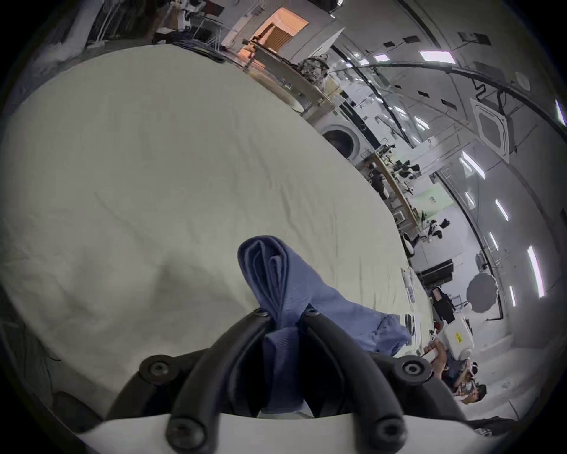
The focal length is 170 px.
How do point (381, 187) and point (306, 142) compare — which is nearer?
point (306, 142)

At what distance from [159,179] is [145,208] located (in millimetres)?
50

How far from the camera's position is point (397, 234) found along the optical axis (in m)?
1.137

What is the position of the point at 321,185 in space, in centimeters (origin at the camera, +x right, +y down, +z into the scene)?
(12.1, -13.6, 52.5)

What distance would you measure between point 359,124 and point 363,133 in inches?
3.94

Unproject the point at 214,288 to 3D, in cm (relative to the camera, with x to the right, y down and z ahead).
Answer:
(-8.7, 7.8, 19.3)

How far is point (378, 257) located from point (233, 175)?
631mm

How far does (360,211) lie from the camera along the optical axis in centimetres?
68.9

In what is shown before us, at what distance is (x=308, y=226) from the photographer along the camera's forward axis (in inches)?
14.89

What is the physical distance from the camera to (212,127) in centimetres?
29.5

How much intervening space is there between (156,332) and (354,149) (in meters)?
1.787

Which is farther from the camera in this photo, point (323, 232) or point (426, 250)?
point (426, 250)

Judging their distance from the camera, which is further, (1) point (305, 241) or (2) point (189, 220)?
(1) point (305, 241)

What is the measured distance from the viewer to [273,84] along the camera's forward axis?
1.475 m

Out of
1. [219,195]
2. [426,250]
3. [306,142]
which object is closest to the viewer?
[219,195]

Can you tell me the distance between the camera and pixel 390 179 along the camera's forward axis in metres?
1.605

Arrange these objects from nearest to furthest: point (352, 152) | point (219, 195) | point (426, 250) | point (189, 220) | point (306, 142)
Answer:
point (189, 220), point (219, 195), point (306, 142), point (352, 152), point (426, 250)

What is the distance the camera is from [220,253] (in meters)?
0.217

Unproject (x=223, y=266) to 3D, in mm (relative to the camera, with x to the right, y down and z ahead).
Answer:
(-81, 53, 214)

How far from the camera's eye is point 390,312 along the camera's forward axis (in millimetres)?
515

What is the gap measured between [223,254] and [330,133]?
5.112ft

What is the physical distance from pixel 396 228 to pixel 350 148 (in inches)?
34.45

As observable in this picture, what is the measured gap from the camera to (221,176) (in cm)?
26.9
